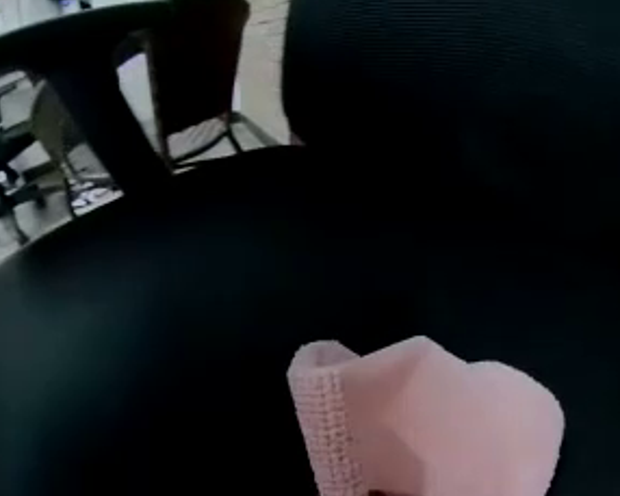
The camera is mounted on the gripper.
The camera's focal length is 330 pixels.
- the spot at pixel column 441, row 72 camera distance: 28 centimeters
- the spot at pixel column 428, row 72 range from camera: 29 centimeters
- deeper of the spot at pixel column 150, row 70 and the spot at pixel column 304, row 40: the spot at pixel column 150, row 70
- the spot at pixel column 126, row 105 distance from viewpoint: 31 centimeters
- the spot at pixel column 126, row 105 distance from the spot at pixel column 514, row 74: 35 centimeters
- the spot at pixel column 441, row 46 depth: 27 centimeters
